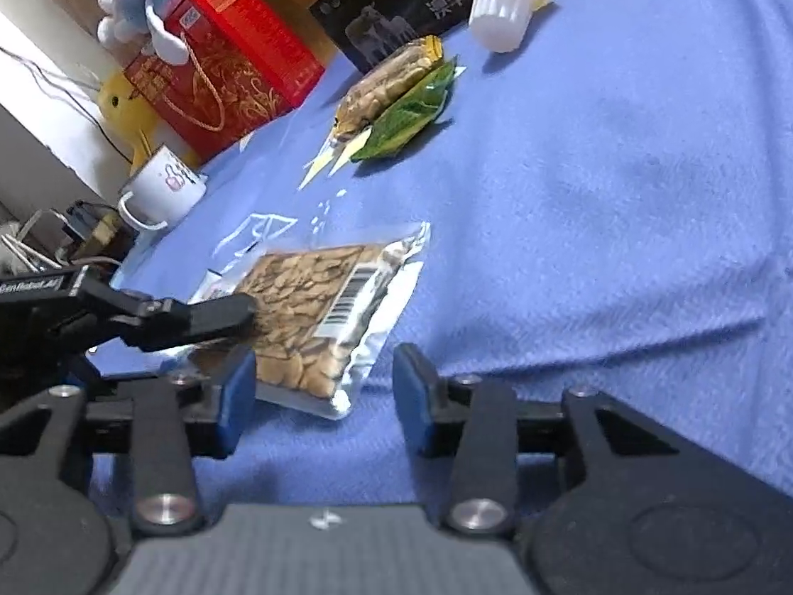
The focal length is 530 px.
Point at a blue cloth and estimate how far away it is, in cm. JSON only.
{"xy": [661, 201], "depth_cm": 11.8}
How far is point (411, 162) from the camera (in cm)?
25.4
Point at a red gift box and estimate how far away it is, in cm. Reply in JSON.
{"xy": [247, 72], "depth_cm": 62.1}
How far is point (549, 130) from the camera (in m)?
0.182
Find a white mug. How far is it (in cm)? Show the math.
Location: (164, 191)
Endpoints: (130, 224), (187, 166)
Size in pixels = √((187 − 130)² + (224 − 166)²) = 81 px
Actual size ≈ 10.7 cm
Distance from the camera = focal length × actual size ÷ size in pixels = 530 × 10.7 ÷ 81 = 70.0 cm
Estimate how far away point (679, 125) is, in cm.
12.6
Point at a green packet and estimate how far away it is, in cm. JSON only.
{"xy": [424, 101], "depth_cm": 26.2}
